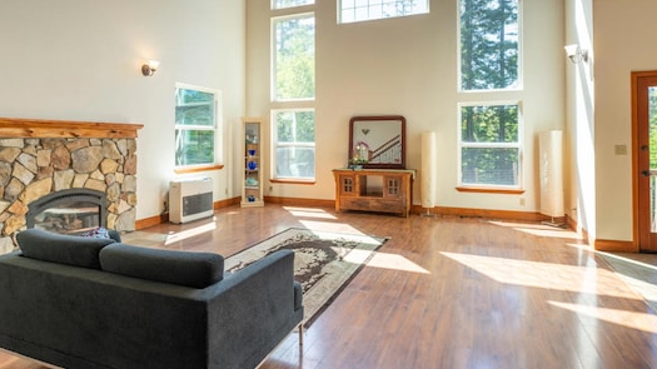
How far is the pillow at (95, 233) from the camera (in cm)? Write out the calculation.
Edge pixels: (81, 233), (110, 235)
Real span ≈ 20.4 cm
Span in the image = √((110 − 81)² + (235 − 233)²) = 29 px
Focal length ≈ 360 px
Depth = focal length × real span / span in the image = 360 × 20.4 / 29 = 253.2 cm
